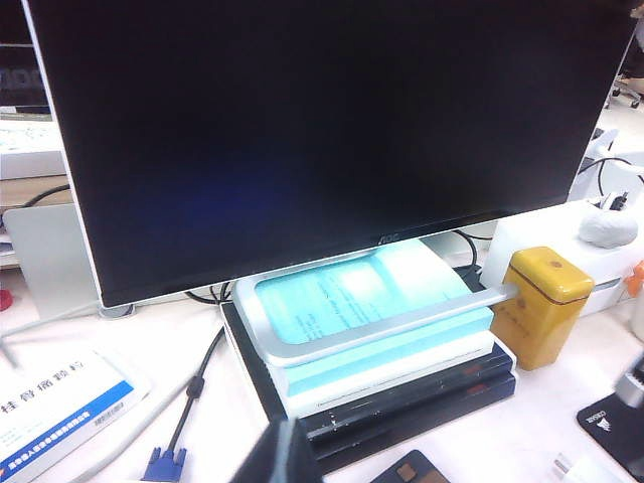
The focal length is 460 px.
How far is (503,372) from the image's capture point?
53.1 cm

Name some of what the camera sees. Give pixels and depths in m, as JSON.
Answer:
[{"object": "blue VGA plug", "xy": [163, 466], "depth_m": 0.429}, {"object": "yellow tin", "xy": [543, 303], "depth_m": 0.532}]

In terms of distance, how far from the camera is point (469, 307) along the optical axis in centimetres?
51.8

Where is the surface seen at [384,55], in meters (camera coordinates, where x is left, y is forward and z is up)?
(-0.041, 0.347, 0.142)

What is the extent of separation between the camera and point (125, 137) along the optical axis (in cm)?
29.8

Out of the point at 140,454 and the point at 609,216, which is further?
the point at 609,216

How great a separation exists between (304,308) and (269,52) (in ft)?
0.90

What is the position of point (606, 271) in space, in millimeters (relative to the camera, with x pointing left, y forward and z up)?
(-374, 623, -39)

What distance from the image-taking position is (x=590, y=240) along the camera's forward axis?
2.018 ft

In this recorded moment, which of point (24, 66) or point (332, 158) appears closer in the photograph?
point (332, 158)

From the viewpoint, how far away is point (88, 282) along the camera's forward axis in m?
0.57

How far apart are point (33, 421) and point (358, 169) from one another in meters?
0.40

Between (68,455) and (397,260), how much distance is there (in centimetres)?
41.1

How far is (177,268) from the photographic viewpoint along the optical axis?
37.1 cm

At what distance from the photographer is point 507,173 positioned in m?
0.49

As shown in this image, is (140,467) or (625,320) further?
(625,320)

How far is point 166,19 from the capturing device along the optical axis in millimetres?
273

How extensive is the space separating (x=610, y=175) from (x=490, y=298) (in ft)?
1.27
